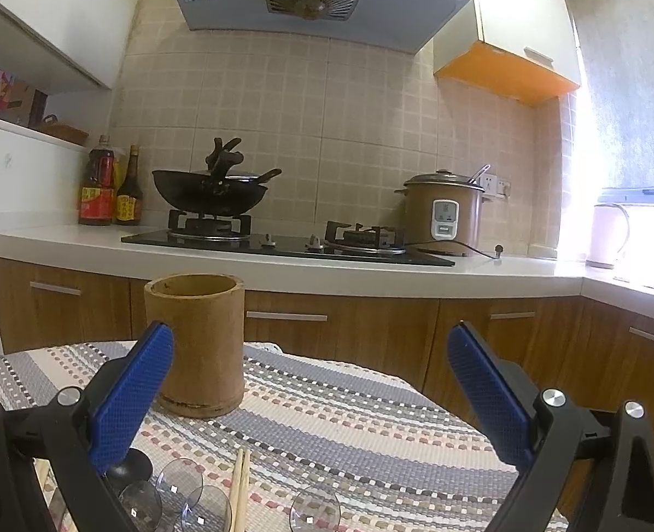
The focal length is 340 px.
(1) which is nearer, the surface at x=280, y=38 or the striped cloth at x=370, y=431
Solution: The striped cloth at x=370, y=431
(2) How much distance separates the camera from the bamboo holder at x=194, y=344?
Solution: 27.0 cm
(3) Looking at this photo, would you say the surface at x=262, y=353 is nearer to the camera than the surface at x=170, y=66?
Solution: Yes
(4) Is the surface at x=215, y=7 further away from the camera than the surface at x=192, y=449?
Solution: Yes
(5) Work out how far the surface at x=322, y=303 is from the camera's viewpoint.
Solution: 60.8 cm
(6) Tell me the distance between the bamboo holder at x=194, y=344 and the surface at x=280, y=38.
Solution: 119.7 cm
(7) How far are the striped cloth at x=370, y=431 and the surface at x=262, y=353 from each other?
Solution: 19.2 cm
(8) What's the depth to the surface at x=150, y=206?
Solution: 106.3 cm
